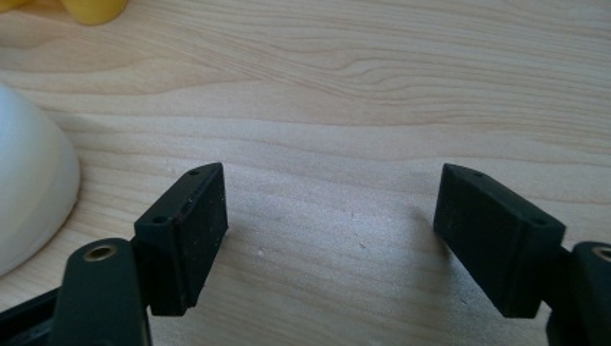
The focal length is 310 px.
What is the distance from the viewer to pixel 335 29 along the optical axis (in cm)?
15.6

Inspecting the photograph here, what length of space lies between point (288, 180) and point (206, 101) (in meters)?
0.05

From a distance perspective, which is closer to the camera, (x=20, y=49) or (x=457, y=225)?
(x=457, y=225)

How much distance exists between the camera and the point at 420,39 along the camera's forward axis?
6.00 inches

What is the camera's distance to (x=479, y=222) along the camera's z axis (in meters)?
0.07

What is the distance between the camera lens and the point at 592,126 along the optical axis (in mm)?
126

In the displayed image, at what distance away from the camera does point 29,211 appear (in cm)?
9.3

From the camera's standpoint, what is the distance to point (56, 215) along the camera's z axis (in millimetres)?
103

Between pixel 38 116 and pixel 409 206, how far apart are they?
0.13 metres

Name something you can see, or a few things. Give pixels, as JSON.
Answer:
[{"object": "orange bowl", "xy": [94, 9]}]

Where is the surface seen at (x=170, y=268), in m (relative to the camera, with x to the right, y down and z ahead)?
(-0.027, 0.020, 0.063)

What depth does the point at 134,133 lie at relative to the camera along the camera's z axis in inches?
5.02

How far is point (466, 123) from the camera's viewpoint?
0.417ft

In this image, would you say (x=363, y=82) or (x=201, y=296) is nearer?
(x=201, y=296)

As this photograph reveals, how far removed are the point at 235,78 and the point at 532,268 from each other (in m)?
0.13

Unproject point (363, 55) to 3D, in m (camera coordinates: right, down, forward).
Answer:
(0.028, -0.055, 0.147)

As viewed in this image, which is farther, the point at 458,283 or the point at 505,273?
the point at 458,283

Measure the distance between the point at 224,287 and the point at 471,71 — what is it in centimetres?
13.7
